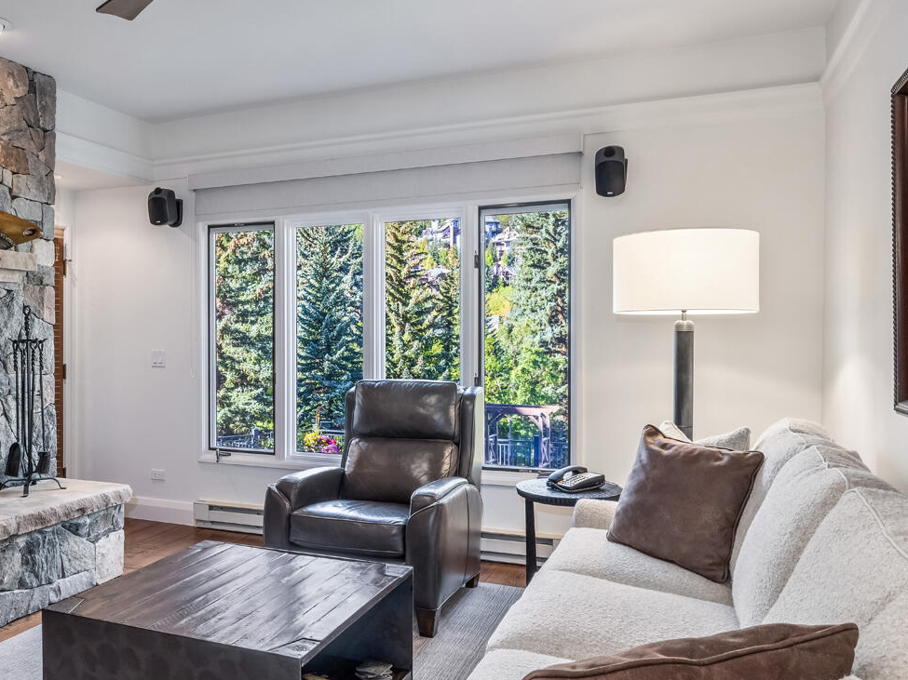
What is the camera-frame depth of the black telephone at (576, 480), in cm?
342.0
